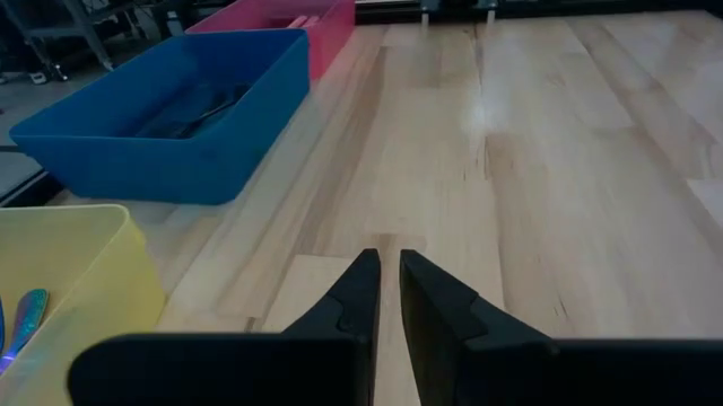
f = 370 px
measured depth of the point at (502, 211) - 27 cm
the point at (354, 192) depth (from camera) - 30 cm
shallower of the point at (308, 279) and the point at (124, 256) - the point at (124, 256)
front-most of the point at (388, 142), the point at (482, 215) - the point at (482, 215)
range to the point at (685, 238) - 23 cm
